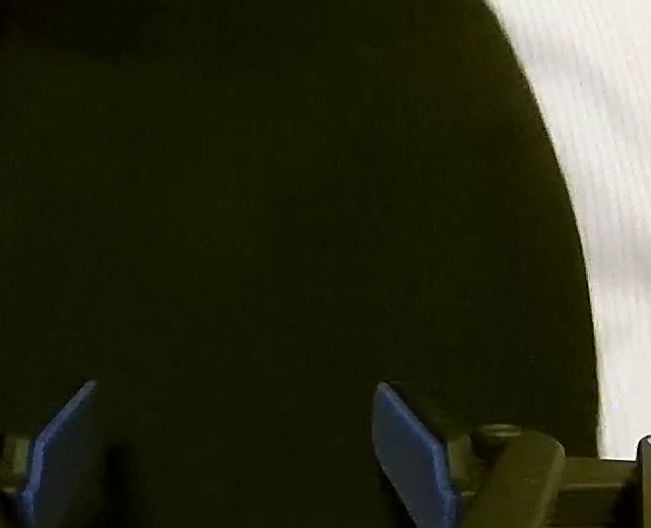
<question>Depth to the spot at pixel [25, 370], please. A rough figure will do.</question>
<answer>15 centimeters</answer>
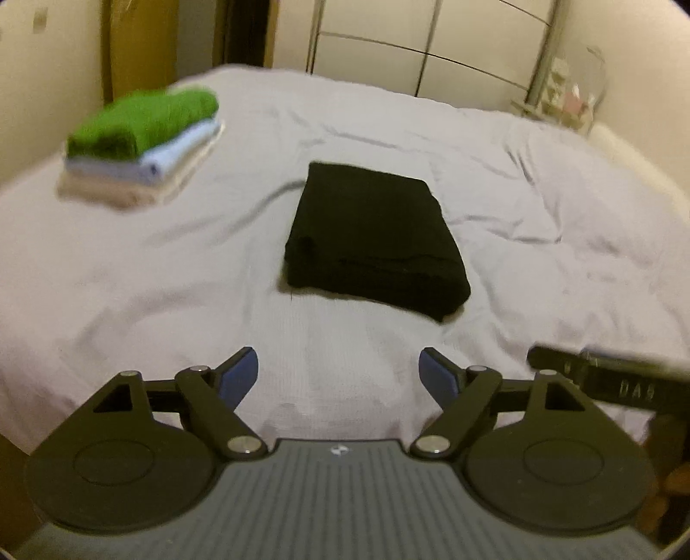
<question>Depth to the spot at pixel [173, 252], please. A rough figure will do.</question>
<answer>34 centimeters</answer>
